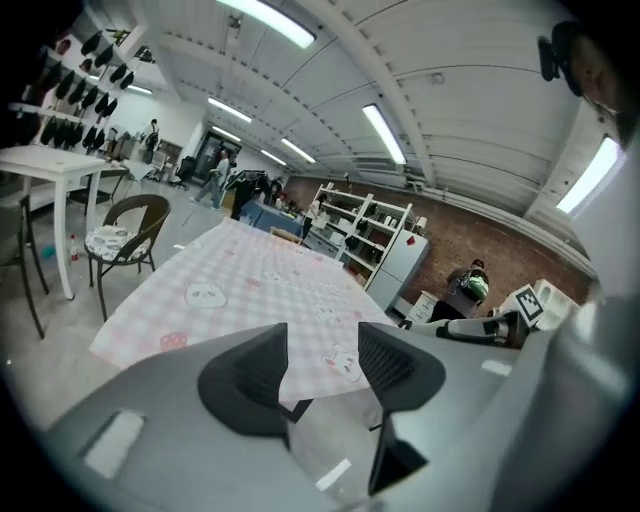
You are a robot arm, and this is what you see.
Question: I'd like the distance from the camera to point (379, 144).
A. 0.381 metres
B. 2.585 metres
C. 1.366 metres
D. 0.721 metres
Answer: B

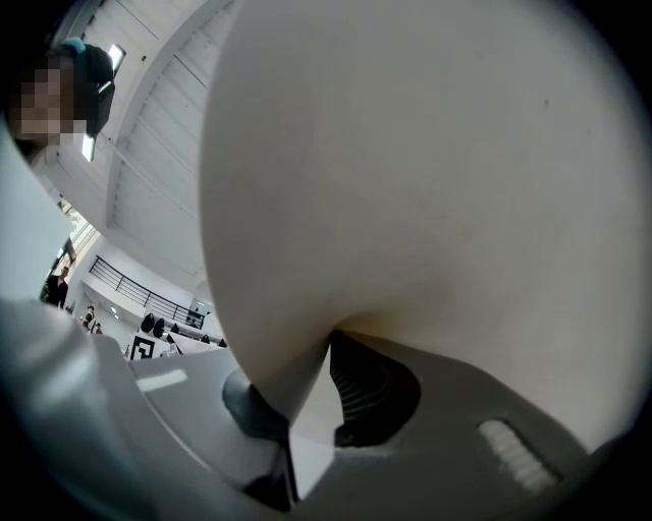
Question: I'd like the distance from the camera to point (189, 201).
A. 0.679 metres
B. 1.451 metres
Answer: B

